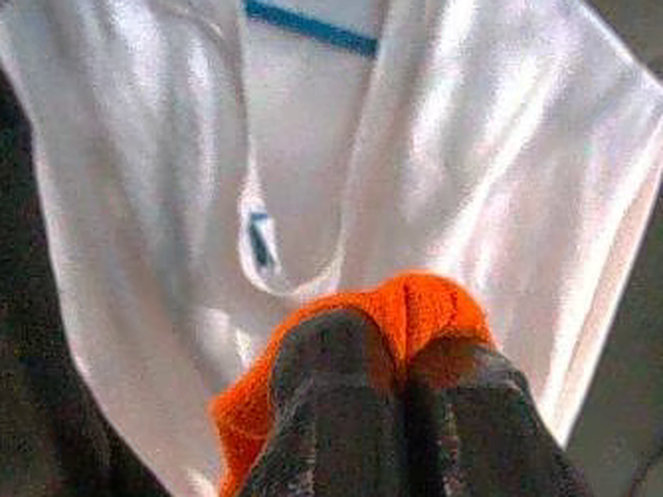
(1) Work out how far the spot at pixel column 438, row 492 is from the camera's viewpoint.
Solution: 6.5 cm
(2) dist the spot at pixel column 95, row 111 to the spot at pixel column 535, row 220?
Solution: 23.7 cm
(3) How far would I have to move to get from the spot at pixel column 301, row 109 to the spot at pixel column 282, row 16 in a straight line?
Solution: 4.6 cm
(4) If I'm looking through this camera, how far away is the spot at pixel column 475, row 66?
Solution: 39.8 cm
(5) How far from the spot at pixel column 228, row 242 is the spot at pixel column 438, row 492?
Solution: 39.5 cm
